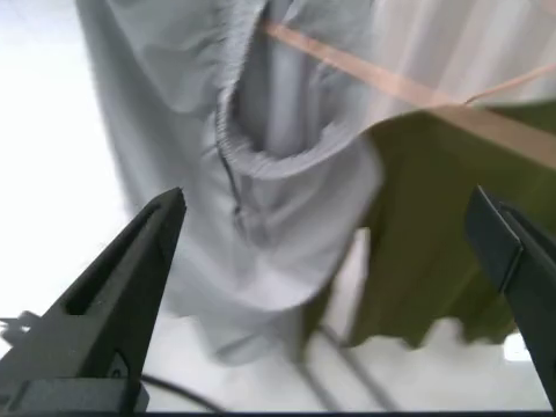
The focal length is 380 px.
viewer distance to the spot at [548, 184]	476 mm
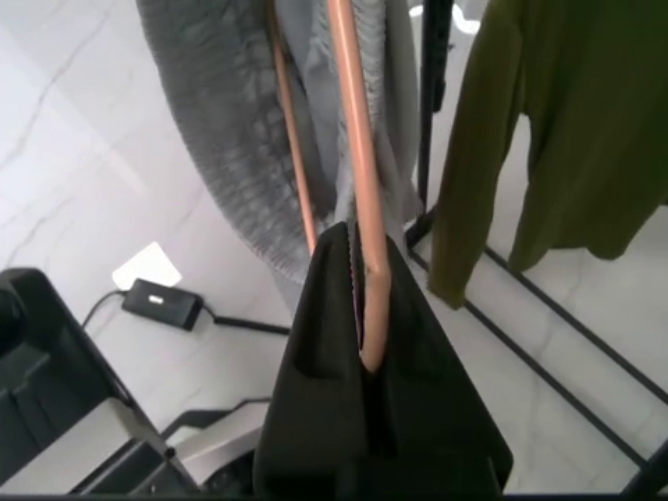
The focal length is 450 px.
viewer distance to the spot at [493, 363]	1079 mm
